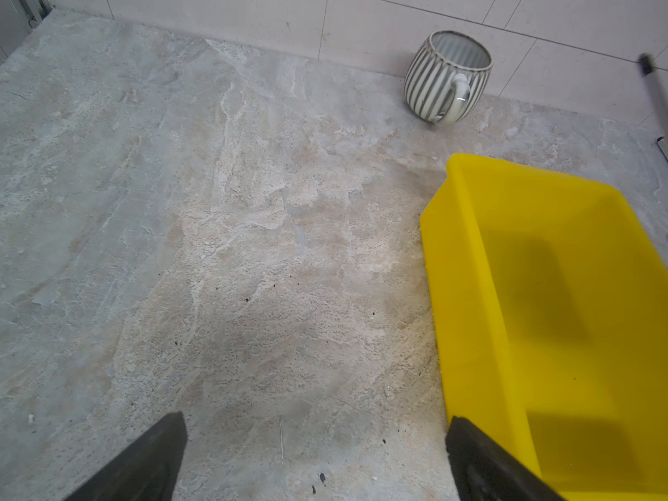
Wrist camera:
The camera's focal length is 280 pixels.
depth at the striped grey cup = 31 cm
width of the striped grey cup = 9 cm
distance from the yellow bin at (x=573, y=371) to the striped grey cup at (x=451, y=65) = 31 cm
